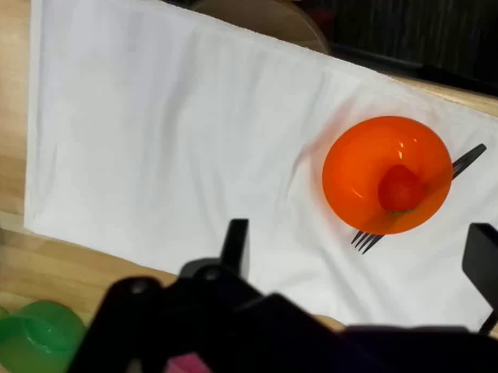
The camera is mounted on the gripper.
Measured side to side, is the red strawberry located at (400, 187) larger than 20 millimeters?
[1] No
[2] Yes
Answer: 2
